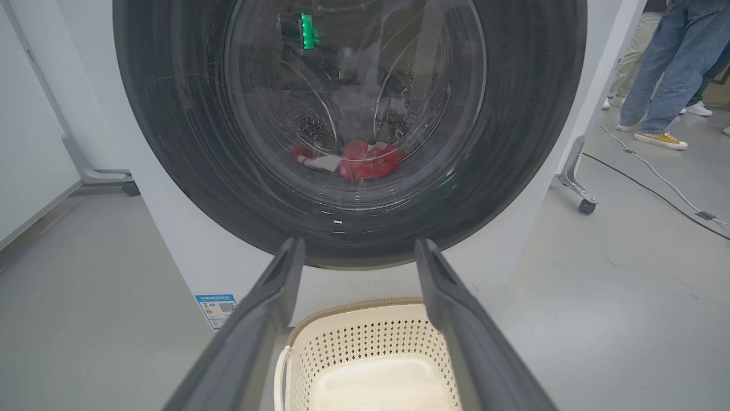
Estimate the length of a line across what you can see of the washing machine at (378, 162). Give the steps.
True size ≈ 53.9 cm
Opposite edges: (130, 162), (558, 162)
Size in the image = 558 - 130 = 428 px
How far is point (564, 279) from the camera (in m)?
0.68
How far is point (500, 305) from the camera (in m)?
0.61
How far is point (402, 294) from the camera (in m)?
0.51
